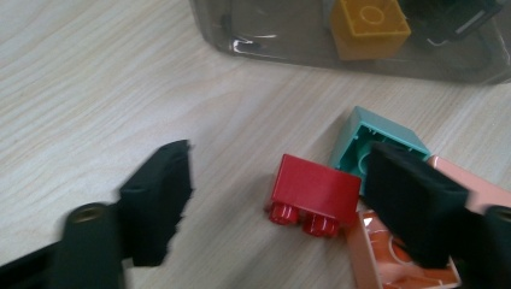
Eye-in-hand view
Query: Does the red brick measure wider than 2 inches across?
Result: Nope.
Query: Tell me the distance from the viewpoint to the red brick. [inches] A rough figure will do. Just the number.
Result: 4
